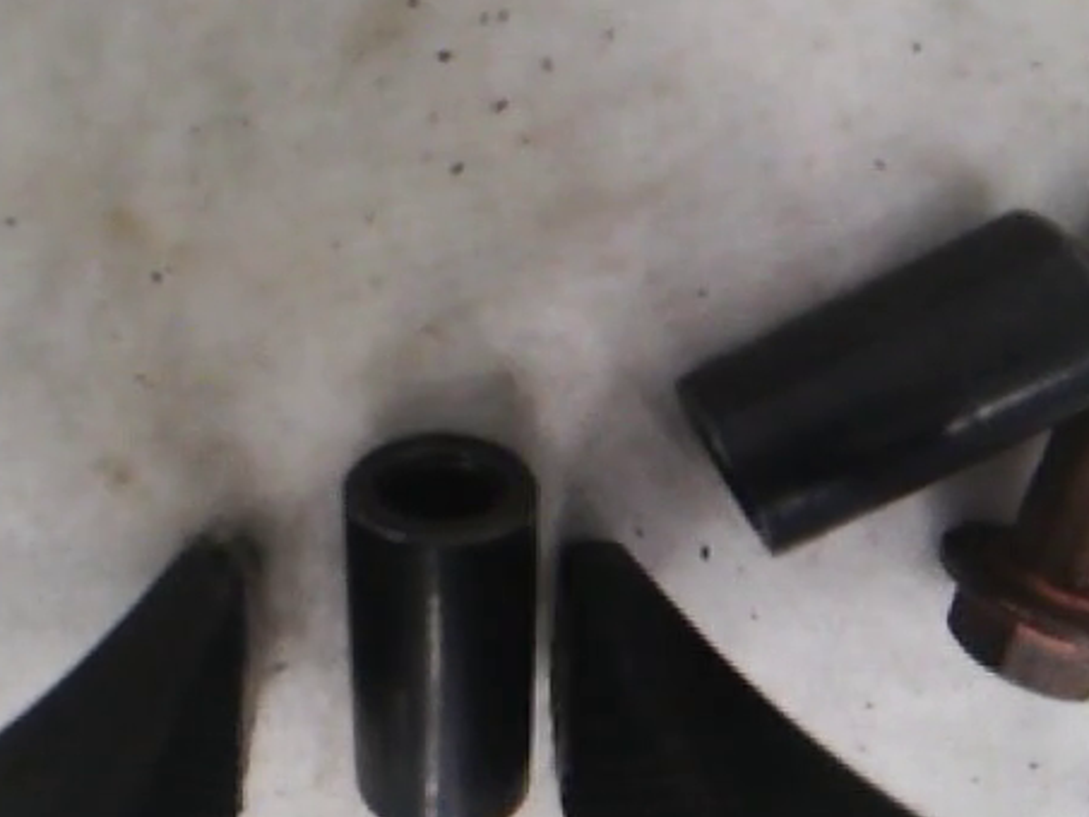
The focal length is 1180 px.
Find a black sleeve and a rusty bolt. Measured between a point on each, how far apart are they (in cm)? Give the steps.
Black sleeve: pixel (441, 633), depth ~ 10.3 cm
Rusty bolt: pixel (1061, 575), depth ~ 11.2 cm
Difference in the image plane ~ 5.8 cm
Depth difference = 11.2 - 10.3 = 0.9 cm
Straight-line distance = sqrt(difference in the image plane**2 + depth difference**2) = sqrt(5.8**2 + 0.9**2) = 5.9 cm
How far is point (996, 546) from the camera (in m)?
0.116
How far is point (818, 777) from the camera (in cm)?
7.5
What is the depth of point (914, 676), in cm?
13.2
